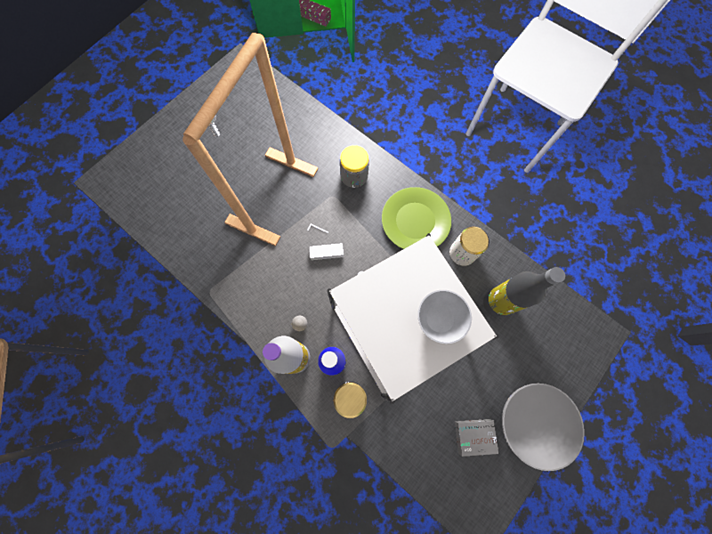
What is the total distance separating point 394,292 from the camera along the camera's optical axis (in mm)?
781

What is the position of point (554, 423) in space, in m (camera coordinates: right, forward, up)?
(0.486, 0.910, -0.382)

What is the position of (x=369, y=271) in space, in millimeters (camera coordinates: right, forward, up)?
(29, 793, -9)

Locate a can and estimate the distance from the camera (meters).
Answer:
(469, 246), 0.925 meters

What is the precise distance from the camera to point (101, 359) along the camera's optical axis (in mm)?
1744

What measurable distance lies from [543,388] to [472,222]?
466 mm

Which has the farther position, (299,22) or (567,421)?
(299,22)

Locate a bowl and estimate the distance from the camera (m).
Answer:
(543, 426), 0.912 m

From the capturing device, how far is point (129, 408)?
1.687 metres

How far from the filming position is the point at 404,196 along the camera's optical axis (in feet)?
3.502

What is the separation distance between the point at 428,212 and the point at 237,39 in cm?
195.7

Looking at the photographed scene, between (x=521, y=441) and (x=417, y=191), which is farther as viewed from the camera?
(x=417, y=191)

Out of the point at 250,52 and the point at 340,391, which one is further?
the point at 340,391

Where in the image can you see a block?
(326, 252)

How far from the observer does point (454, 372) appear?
0.948m

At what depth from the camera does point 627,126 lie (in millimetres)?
2139

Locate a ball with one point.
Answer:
(299, 323)

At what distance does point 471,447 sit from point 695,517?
154.1cm

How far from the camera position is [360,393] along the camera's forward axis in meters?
0.825

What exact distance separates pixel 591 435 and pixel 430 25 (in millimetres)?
2433

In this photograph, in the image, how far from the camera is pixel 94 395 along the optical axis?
1.699 metres
